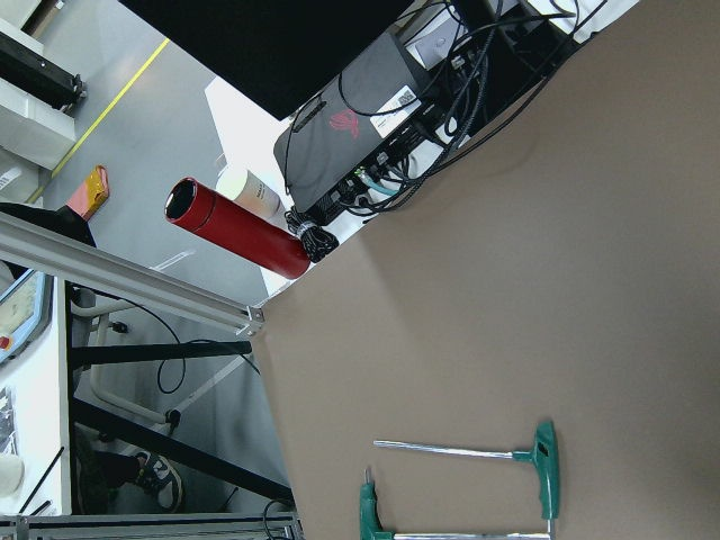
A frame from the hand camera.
1. Estimate how far from the lens the red bottle at x=236, y=232 is. Measure in inches. Roughly is fine. Just the number.
28
2. how much further is the spot at x=275, y=236 than the spot at x=549, y=68 from the cam
Measure in inches. Roughly is fine. Just the number.
5
3. How far away from the viewer does the spot at x=563, y=164 sit, in inches? Roughly is fine. Just the number.
21
4. What's the distance to the spot at x=448, y=323 from the camera position, in inches? Roughly is fine. Just the number.
22
5. the spot at x=651, y=145 further from lens than the spot at x=430, y=291
Yes or no?
No
